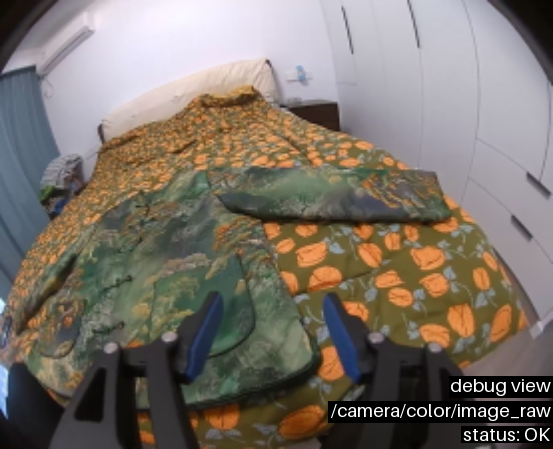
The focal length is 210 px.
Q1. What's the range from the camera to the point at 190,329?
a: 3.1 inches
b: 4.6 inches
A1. a

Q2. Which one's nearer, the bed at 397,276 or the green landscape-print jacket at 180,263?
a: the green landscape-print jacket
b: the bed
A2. b

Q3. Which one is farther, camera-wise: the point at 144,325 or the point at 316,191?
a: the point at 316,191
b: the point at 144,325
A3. a

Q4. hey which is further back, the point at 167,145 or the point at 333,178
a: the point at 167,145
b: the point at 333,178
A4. a

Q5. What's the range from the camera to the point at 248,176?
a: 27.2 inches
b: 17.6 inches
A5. b

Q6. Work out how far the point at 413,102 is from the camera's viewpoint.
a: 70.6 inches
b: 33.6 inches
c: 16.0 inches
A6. b

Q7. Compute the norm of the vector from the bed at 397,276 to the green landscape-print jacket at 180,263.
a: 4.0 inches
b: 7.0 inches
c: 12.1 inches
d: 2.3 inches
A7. c

